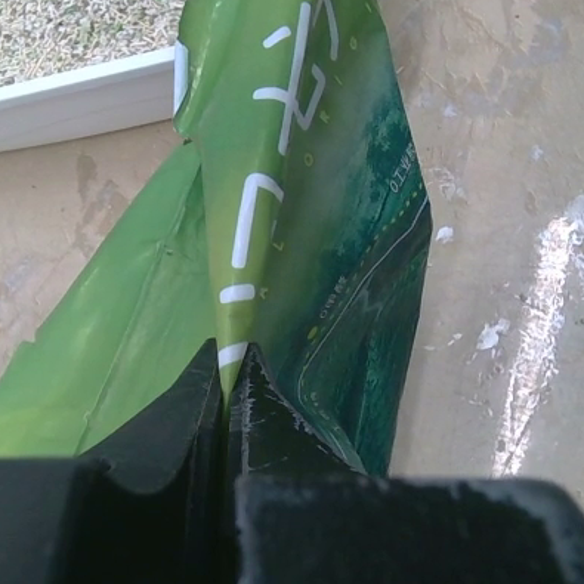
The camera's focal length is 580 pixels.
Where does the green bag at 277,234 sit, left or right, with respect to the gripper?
right

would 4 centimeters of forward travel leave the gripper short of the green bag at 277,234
no

